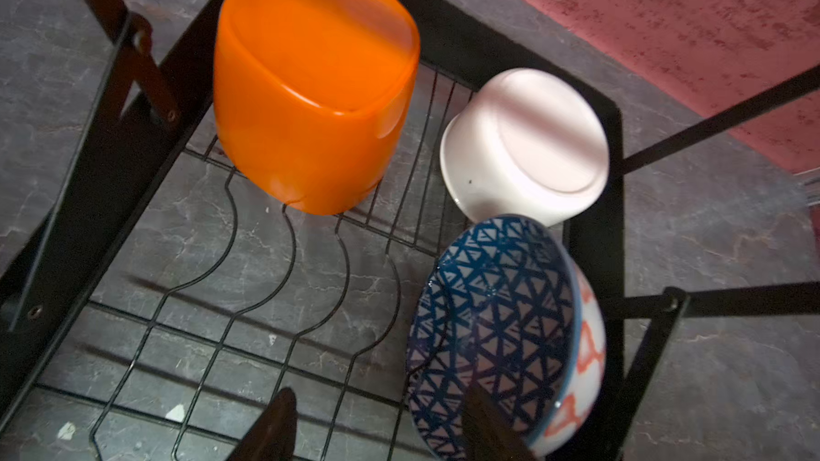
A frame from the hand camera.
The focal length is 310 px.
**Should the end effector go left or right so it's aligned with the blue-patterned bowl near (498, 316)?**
right

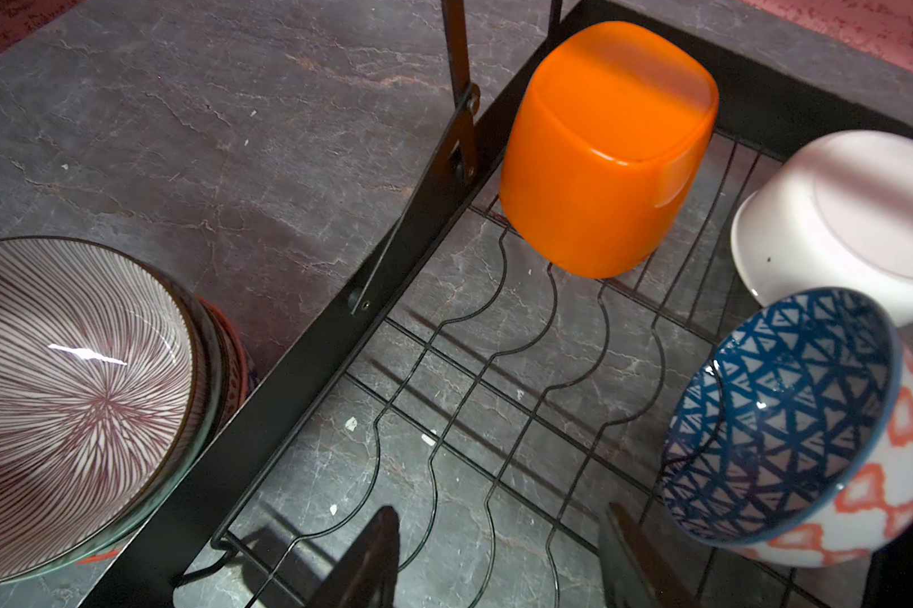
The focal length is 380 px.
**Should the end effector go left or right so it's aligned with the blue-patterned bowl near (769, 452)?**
right

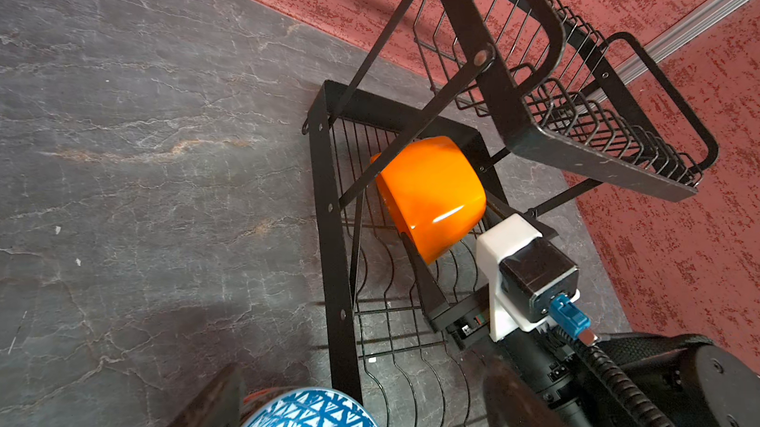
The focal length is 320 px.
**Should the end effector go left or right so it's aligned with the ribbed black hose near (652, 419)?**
right

